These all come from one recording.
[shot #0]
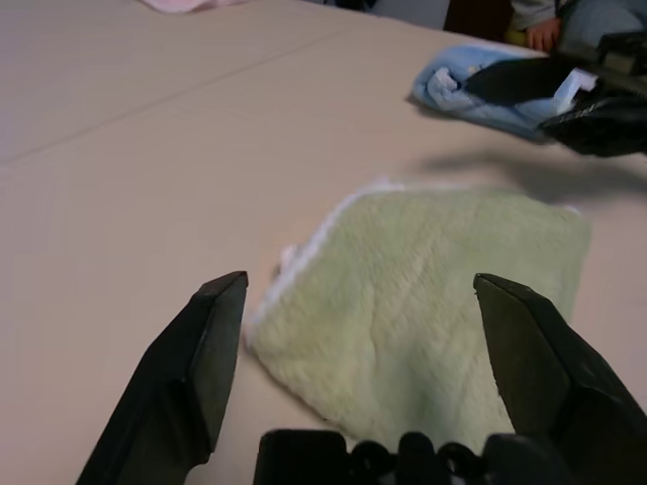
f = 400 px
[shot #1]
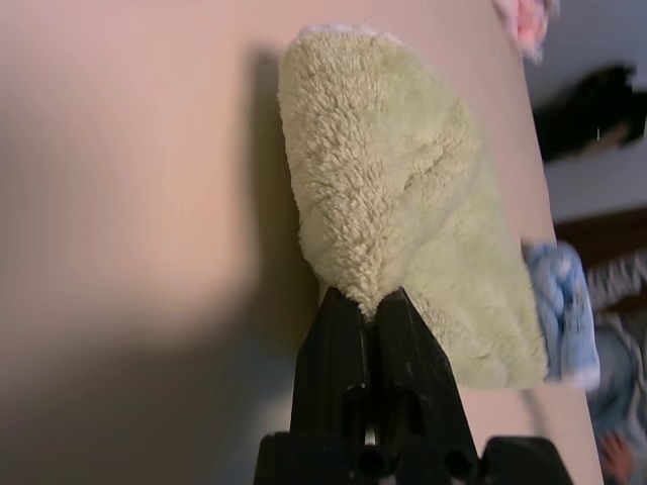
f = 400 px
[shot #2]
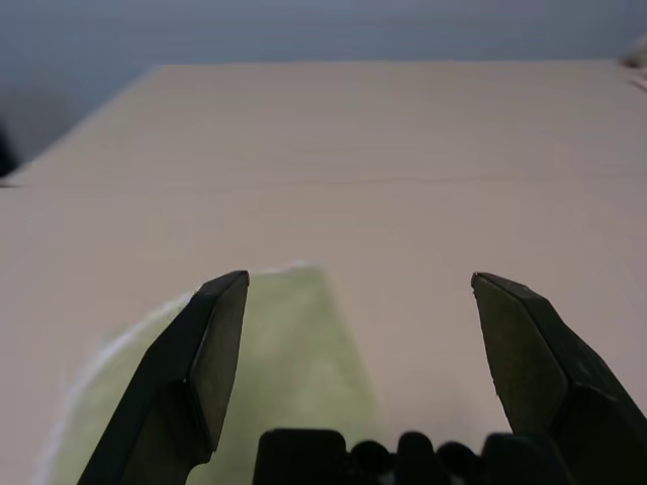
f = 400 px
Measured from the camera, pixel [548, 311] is 3.7 inches away.
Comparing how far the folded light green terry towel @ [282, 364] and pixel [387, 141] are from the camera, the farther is pixel [387, 141].
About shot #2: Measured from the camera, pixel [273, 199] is 14.6 inches away.
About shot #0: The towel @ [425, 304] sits 7.5 inches from the camera.
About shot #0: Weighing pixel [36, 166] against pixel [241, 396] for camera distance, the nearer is pixel [241, 396].
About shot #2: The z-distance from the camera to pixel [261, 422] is 7.6 inches.
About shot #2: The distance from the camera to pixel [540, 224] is 13.0 inches.
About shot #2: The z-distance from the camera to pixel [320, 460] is 2.4 inches.
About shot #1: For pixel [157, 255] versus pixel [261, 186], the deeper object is pixel [261, 186].
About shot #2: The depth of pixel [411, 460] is 2.5 inches.
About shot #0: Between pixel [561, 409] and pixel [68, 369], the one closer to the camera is pixel [561, 409].
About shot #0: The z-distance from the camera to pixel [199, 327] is 3.4 inches.
